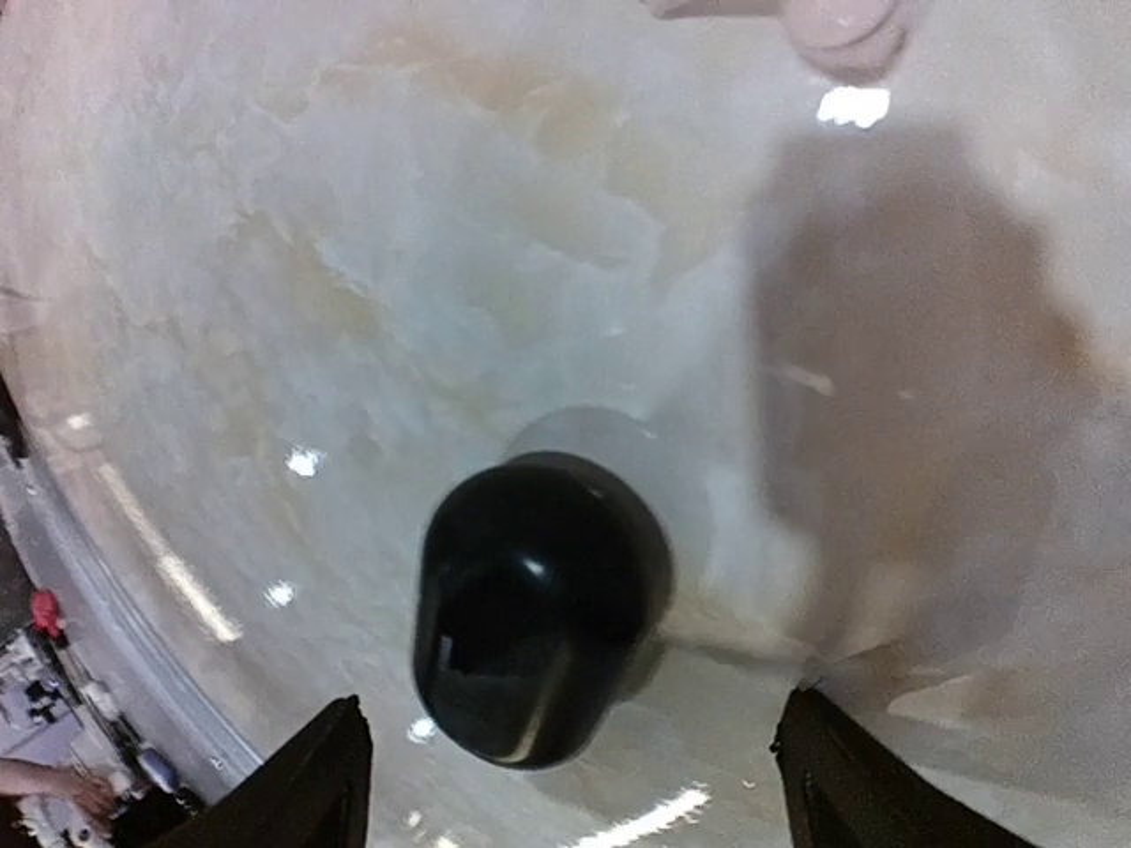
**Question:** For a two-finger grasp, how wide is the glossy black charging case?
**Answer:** Roughly 1.5 inches

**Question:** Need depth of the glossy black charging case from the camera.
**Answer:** Roughly 3.2 inches

